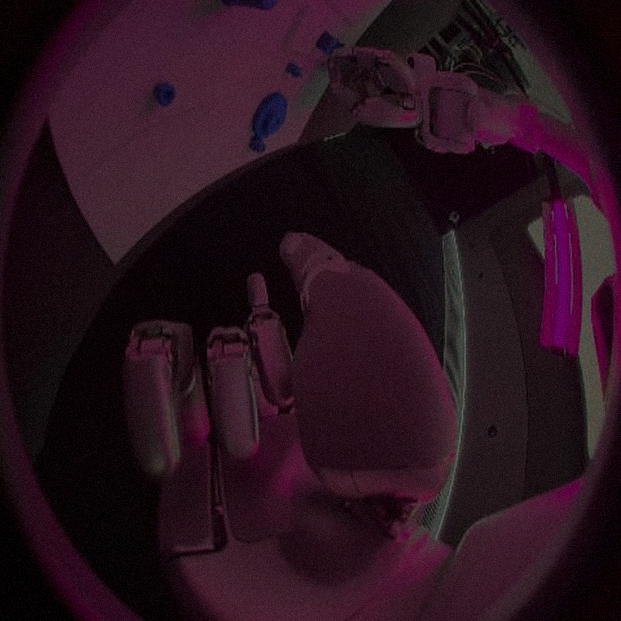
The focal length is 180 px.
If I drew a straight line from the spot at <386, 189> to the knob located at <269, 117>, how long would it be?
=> approx. 60.4 inches
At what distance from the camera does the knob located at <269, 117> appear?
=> approx. 6.9 inches
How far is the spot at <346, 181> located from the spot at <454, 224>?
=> approx. 92.7 inches
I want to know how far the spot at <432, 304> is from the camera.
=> approx. 53.1 inches
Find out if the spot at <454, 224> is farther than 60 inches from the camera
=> yes
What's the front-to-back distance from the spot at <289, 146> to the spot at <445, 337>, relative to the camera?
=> approx. 43.3 inches
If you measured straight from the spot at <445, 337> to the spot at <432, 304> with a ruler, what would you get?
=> approx. 14.3 inches
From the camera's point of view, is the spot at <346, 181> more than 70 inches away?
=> no
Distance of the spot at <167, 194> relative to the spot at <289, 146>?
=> approx. 10.9 inches
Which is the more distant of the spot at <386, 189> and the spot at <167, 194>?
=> the spot at <386, 189>
